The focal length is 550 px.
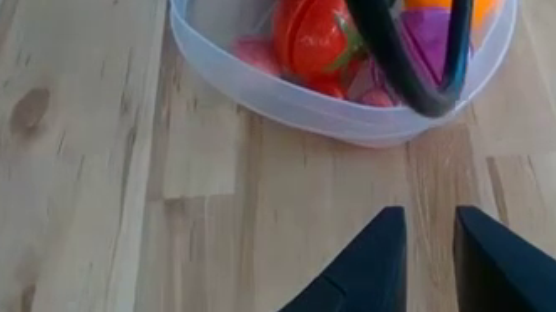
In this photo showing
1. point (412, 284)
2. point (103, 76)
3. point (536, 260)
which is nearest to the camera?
point (536, 260)

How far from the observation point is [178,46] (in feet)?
1.09

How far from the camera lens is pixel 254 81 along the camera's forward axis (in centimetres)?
29.3

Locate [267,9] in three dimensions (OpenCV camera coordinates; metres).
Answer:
(-0.005, -0.093, 0.348)

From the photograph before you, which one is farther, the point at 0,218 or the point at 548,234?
the point at 0,218

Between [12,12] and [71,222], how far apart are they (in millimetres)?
153

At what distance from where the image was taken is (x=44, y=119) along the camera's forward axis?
1.050 ft

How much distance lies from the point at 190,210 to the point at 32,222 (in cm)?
7.4

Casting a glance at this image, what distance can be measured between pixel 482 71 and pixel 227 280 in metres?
0.17

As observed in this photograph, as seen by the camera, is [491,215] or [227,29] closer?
[491,215]

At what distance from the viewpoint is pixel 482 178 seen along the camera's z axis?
10.86 inches

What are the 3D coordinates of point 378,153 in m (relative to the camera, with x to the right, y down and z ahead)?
(0.055, -0.001, 0.290)

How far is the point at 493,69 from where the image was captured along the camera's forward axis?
292 mm

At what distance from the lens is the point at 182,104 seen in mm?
317

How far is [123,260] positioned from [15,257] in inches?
1.95

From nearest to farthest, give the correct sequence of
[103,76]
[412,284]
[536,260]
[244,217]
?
1. [536,260]
2. [412,284]
3. [244,217]
4. [103,76]

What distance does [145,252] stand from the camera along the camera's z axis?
0.904ft

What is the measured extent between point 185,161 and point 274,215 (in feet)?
0.19

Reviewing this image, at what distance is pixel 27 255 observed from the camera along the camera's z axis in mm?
281

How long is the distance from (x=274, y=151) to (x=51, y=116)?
0.12m

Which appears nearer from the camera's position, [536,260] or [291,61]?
[536,260]

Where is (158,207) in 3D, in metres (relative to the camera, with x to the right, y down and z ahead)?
(-0.057, 0.025, 0.287)

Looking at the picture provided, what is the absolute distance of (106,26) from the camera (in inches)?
13.82
